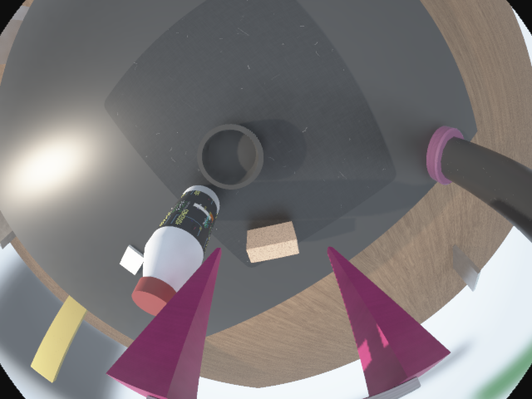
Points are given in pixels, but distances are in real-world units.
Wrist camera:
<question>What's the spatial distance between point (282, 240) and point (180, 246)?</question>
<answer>11.7 centimetres</answer>
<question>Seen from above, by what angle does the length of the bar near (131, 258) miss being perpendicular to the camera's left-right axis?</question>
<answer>49°</answer>
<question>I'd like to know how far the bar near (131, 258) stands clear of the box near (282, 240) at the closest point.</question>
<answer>18.0 centimetres</answer>
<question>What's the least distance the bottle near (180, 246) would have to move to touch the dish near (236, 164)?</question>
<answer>1.7 centimetres</answer>
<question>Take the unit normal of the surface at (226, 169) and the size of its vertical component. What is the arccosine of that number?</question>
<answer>0°</answer>
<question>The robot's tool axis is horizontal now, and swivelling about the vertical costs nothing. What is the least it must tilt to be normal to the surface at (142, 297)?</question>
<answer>90°</answer>
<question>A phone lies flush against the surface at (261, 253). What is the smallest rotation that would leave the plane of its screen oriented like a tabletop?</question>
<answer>0°</answer>
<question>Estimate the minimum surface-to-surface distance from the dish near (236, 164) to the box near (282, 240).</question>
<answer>6.6 centimetres</answer>
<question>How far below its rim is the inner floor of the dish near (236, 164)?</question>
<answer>1.6 centimetres</answer>
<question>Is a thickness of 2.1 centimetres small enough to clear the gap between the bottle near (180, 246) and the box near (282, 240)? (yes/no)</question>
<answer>yes</answer>
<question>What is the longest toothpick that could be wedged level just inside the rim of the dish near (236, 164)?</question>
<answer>5.6 centimetres</answer>
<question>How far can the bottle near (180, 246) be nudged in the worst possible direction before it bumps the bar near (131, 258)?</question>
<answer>12.7 centimetres</answer>
